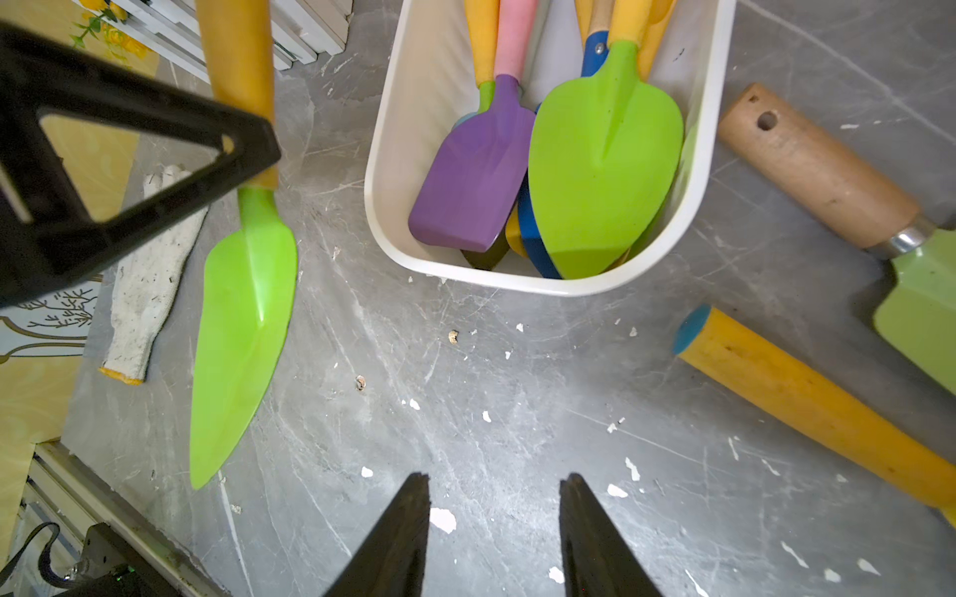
**Question:** Asked to hand over the left-hand one of the two as seen in the picture, which would you give, the purple blade or the brown wooden handle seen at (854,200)?
**Answer:** The purple blade

**Question:** If x-coordinates increased from the right edge toward the left edge, would the purple blade have a lower x-coordinate than the brown wooden handle?
**Answer:** No

**Question:** Which fits the blank to make this false, closer to or farther from: 'the brown wooden handle is ___ the camera than the purple blade'?
**Answer:** Farther from

